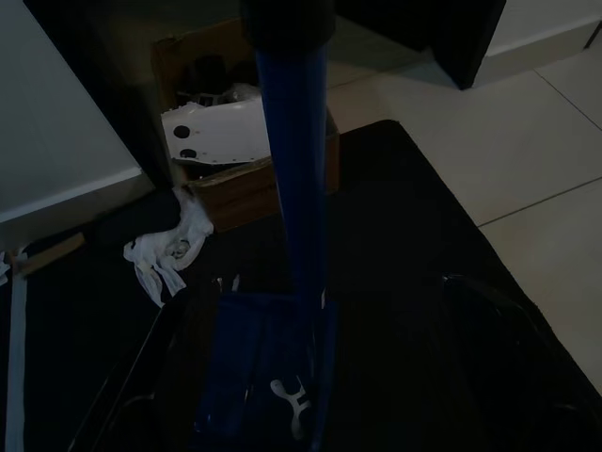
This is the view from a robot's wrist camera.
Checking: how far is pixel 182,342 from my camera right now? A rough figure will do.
8 centimeters

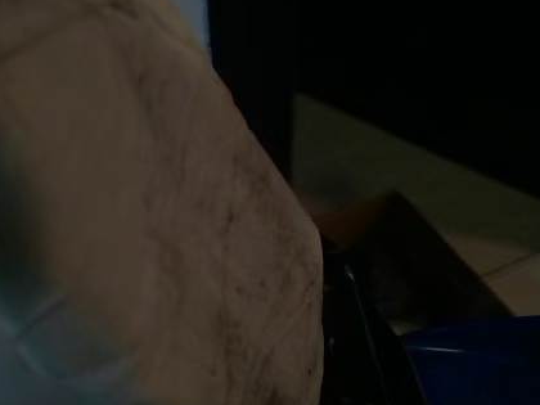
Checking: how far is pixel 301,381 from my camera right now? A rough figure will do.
6 centimeters

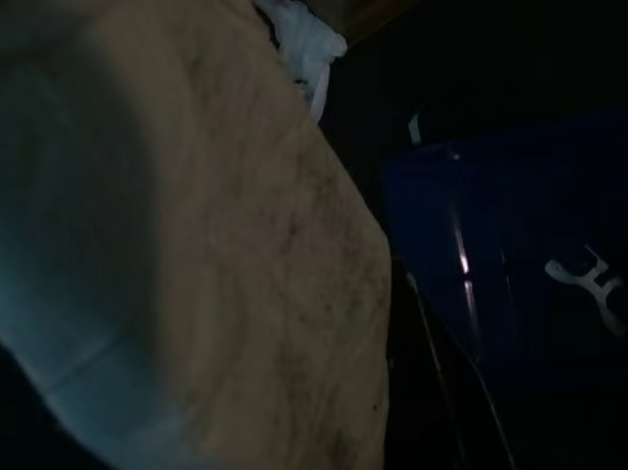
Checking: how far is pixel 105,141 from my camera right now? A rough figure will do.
8 centimeters

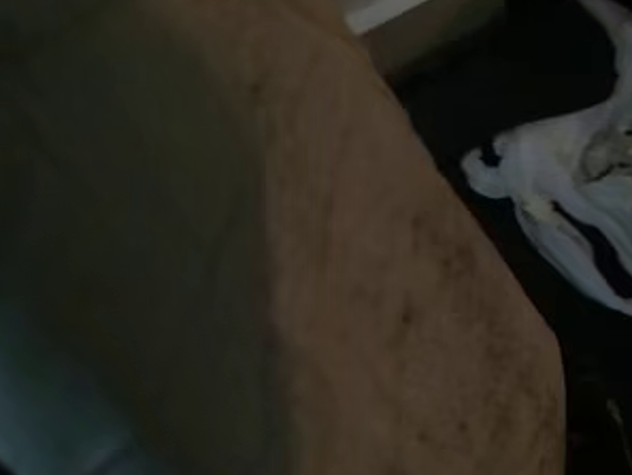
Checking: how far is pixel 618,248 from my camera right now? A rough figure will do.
61 centimeters

